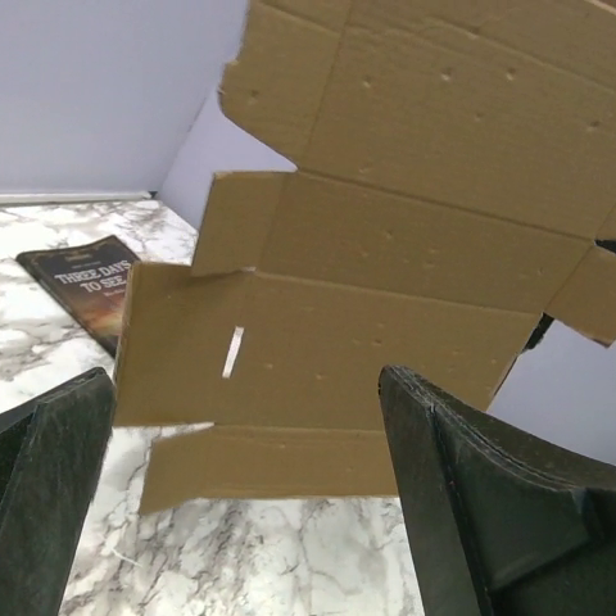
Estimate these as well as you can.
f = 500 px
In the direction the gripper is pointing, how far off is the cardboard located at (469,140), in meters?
0.101 metres

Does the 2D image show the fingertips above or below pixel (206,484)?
above

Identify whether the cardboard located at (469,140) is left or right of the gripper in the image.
right

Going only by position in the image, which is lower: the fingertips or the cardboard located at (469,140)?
the fingertips

